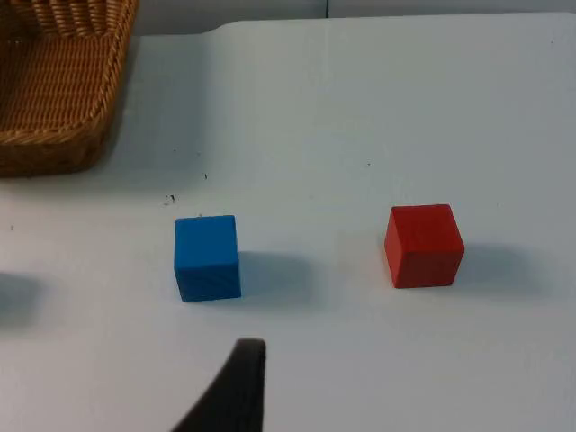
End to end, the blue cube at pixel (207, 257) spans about 69 millimetres.
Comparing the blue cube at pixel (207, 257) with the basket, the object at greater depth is the basket.
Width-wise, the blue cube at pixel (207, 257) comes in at 49 millimetres.
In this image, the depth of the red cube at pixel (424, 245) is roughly 425 millimetres.
